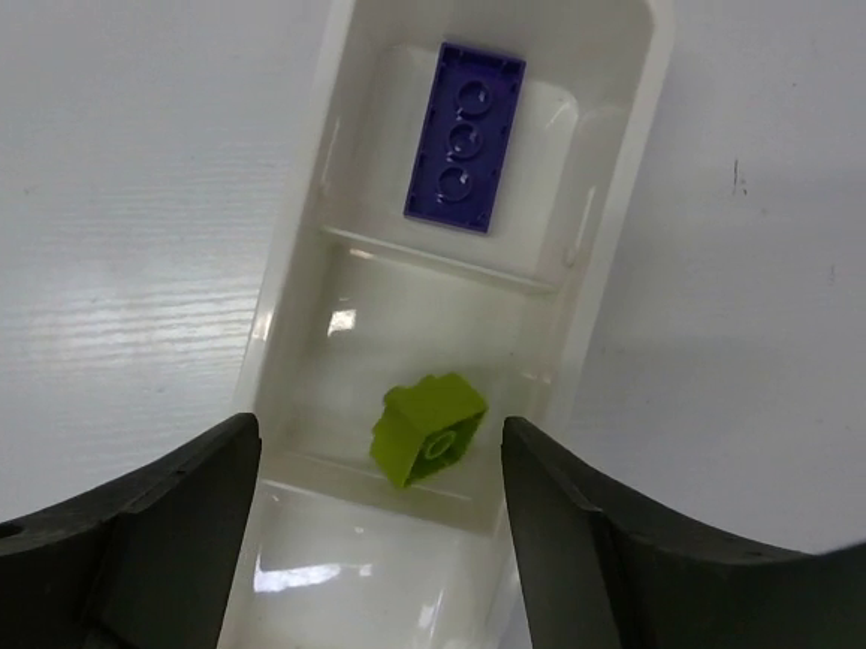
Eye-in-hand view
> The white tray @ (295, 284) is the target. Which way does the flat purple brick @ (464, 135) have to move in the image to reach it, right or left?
Left
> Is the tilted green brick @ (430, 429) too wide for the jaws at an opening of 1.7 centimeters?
Yep
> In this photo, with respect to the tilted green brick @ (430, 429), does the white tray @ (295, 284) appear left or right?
Left
